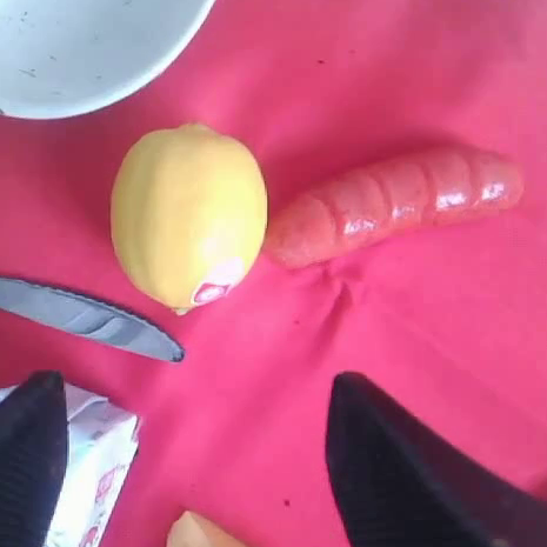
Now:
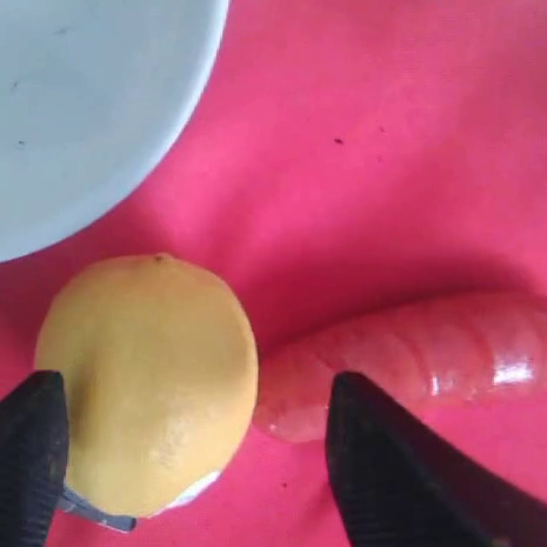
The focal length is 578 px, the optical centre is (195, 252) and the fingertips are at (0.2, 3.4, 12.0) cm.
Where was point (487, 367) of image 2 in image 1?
[433, 196]
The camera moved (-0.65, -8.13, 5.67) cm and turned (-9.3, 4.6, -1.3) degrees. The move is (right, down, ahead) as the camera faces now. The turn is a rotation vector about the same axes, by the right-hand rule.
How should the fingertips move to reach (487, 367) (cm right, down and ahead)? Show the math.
Match in image 1: (433, 196)
Lens distortion: small
Without the rotation = (433, 196) rotated by (9.3, -4.6, 1.3) degrees = (388, 107)
Disparity in y = 107 - 367 = -260 px
Pixels from centre = 107 - 252 = -145 px
Depth = (focal length * move down - pixels from centre * move ahead) / disparity = (578 * (-8.13) - (-145) * 5.67) / (-260) = (-4699.14 - (-822.15)) / (-260) = -3876.99 / (-260) = 14.9 cm
Right of the camera = (x - centre x) * depth / focal length = (487 - 195) * 14.9 / 578 = 7.5 cm
Down from the camera = (y - centre y) * depth / focal length = (367 - 252) * 14.9 / 578 = 3.0 cm
Offset = (right, down, depth) - fingertips = (7.5, 3.0, 14.9) - (0.2, 3.4, 12.0) = (7.3, -0.4, 2.9) cm
Would the fingertips close on that exact spot? no
